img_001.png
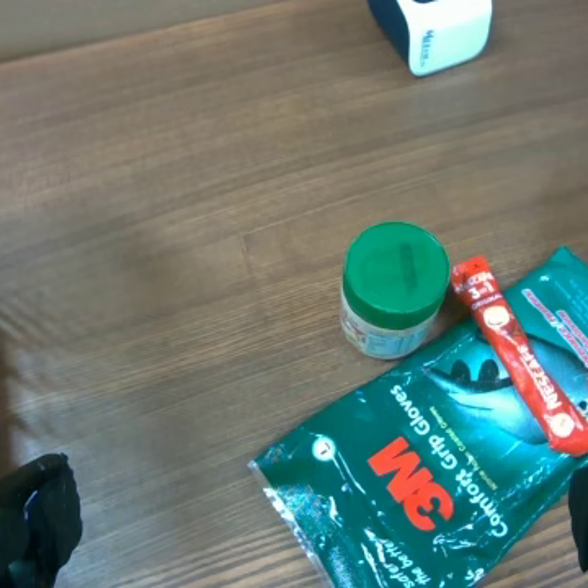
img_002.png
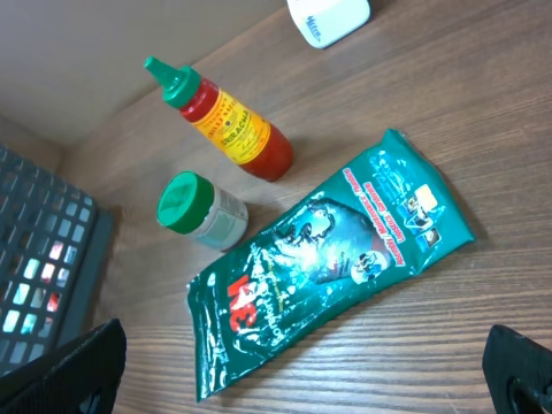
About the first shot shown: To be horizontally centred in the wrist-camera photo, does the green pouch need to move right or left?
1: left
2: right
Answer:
1
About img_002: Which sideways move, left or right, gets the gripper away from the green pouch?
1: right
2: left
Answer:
2
